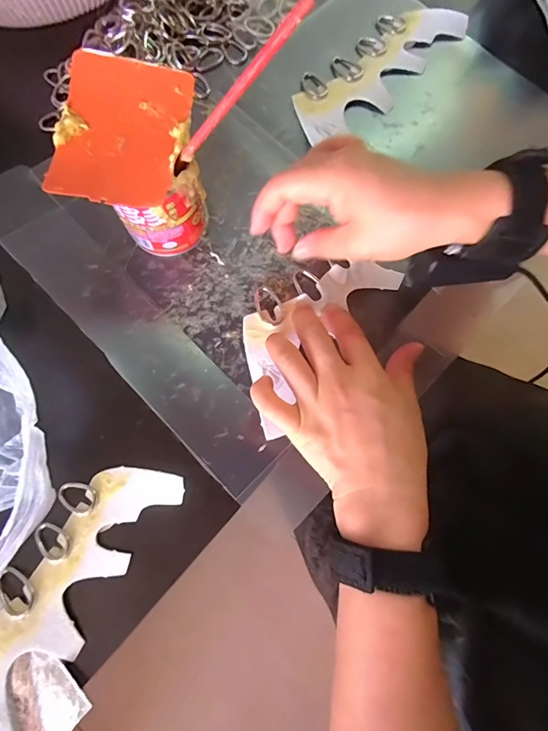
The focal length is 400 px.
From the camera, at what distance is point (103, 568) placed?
26.6 centimetres

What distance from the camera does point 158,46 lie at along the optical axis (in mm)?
359

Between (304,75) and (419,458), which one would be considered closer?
(419,458)

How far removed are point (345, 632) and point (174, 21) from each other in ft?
1.636

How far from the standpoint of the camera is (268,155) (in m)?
0.342

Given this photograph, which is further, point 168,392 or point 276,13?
point 276,13

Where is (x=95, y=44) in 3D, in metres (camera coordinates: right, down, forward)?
(-0.158, -0.284, 0.352)

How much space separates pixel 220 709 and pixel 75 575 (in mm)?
877

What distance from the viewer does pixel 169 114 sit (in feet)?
0.872

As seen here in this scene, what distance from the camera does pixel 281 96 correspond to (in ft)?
1.176

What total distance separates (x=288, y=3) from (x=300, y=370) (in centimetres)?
36.6

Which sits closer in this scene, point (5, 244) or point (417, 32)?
point (5, 244)

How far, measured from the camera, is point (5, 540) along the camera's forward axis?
26.4cm

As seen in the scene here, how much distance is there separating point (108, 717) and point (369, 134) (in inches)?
46.38

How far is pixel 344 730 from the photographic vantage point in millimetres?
209

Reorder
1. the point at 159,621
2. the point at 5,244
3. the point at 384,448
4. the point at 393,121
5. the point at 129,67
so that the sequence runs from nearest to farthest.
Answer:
the point at 384,448 → the point at 129,67 → the point at 5,244 → the point at 393,121 → the point at 159,621

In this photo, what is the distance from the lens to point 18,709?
0.812 ft

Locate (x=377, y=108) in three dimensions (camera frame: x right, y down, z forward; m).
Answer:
(0.092, -0.228, 0.355)

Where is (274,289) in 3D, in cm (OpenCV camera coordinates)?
(0.0, -6.0, 31.5)

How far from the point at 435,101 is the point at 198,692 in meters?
1.147

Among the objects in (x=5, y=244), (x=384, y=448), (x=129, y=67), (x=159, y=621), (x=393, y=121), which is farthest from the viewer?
(x=159, y=621)

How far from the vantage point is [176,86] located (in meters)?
0.265

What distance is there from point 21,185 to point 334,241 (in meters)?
0.261
